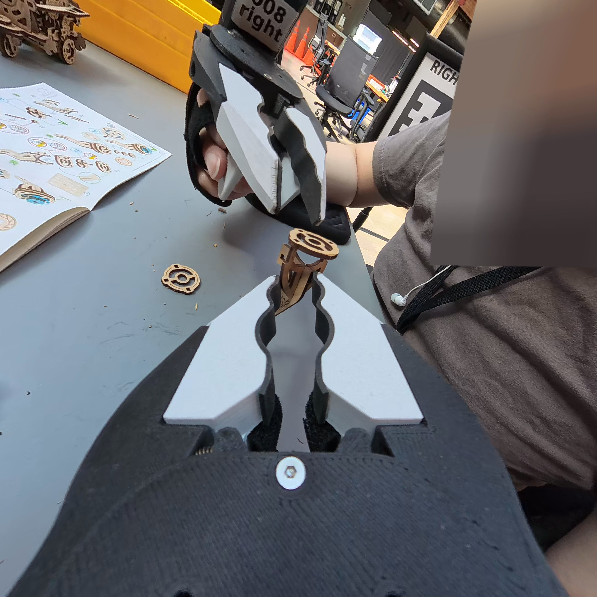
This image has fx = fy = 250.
The scene depth at the grey table at [97, 323] is 16.8 centimetres.
The small tan laser-cut wooden sub-assembly at [300, 268] lies at a distance from the grey table at [97, 323] of about 14.3 centimetres.
Along the camera's viewing axis, the small tan laser-cut wooden sub-assembly at [300, 268] is 14.4 centimetres out.
Along the camera's viewing axis, the surface at [397, 303] is 31.9 centimetres out.
The surface at [490, 414] sits 22.6 centimetres from the camera.
The actual distance between the surface at [219, 330] and the surface at [490, 414] is close to 26.0 centimetres.
Seen from the camera, the surface at [432, 377] lies at a depth of 7.4 centimetres.
